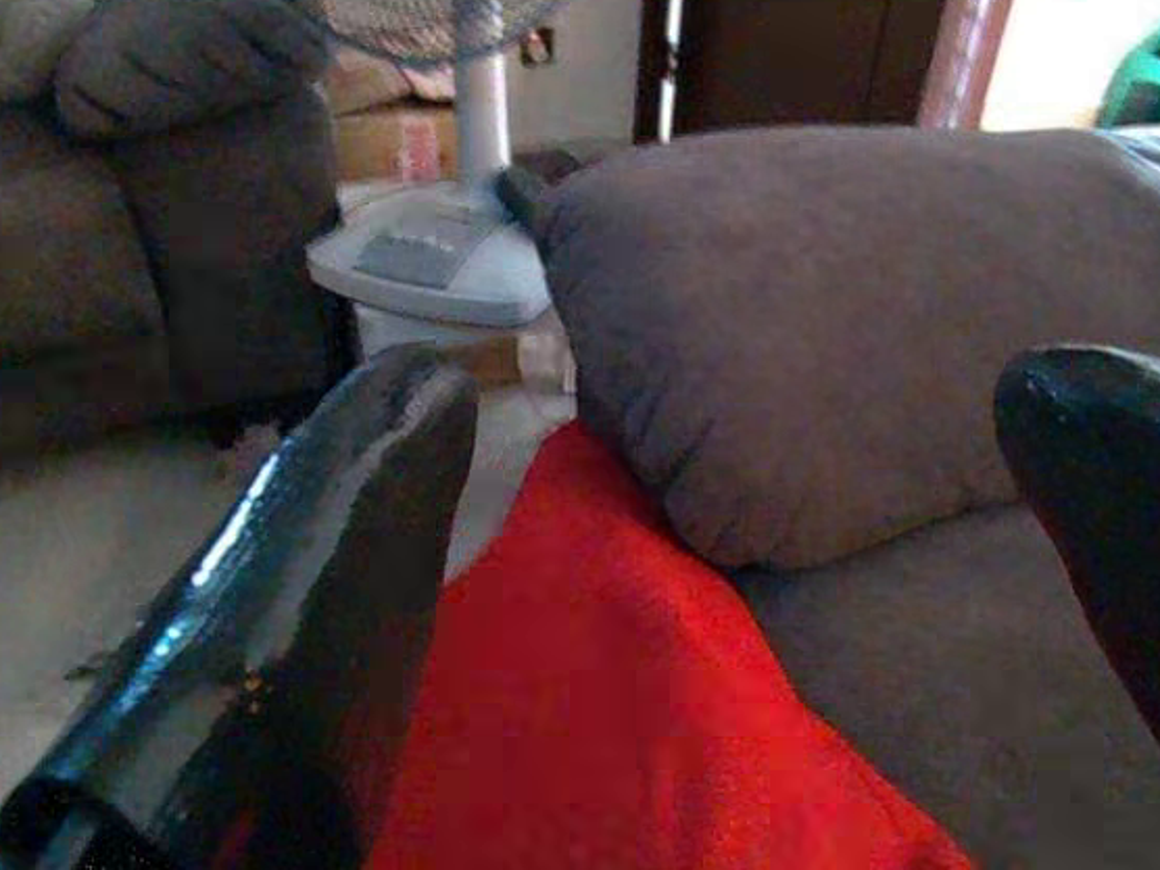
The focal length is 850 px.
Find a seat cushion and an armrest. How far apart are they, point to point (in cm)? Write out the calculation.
Seat cushion: at (59, 255), depth ≈ 85.6 cm
Armrest: at (332, 562), depth ≈ 6.3 cm
Gap across the image ≈ 56.9 cm
Depth gap = 85.6 − 6.3 = 79.3 cm
Straight-line distance = √(gap across the image² + depth gap²) = √(56.9² + 79.3²) = 97.6 cm
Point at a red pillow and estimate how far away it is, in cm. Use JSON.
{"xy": [610, 718], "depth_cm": 31.7}
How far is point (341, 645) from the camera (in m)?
0.06
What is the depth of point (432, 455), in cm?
8.7
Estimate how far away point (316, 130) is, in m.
0.93
